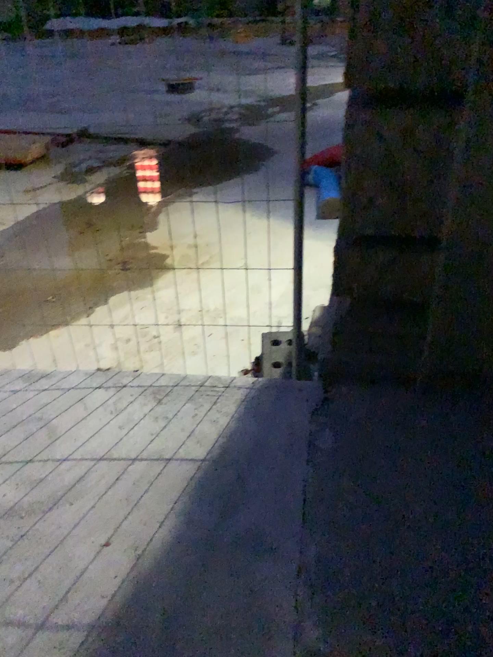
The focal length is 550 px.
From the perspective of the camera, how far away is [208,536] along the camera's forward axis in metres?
1.69

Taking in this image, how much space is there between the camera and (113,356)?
2.97m

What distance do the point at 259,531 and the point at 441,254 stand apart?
1.19m

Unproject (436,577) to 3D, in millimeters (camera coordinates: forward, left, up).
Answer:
(1525, -535, -717)

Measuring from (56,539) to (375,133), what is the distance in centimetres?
170

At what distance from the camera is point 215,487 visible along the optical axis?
1857 mm

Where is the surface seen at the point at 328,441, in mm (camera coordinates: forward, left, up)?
(2029, -310, -447)

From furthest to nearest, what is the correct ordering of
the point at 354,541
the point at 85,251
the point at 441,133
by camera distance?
1. the point at 85,251
2. the point at 441,133
3. the point at 354,541

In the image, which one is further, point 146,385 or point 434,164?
point 146,385

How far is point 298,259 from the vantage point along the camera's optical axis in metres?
2.53

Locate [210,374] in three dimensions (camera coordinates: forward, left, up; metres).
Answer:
(2.88, 0.18, -0.28)

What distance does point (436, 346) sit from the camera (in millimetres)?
2170

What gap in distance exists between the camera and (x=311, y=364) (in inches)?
104

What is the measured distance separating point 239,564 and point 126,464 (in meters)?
0.60

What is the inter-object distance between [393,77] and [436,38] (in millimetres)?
165

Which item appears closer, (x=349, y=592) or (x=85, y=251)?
(x=349, y=592)

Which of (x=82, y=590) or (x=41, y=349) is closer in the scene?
(x=82, y=590)

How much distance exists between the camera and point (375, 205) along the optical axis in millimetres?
1994

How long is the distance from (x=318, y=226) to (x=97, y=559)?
131 inches

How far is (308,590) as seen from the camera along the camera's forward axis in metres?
1.50

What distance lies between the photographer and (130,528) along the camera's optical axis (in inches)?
68.4

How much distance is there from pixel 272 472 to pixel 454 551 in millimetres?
621

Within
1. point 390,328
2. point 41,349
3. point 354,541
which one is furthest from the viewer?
point 41,349
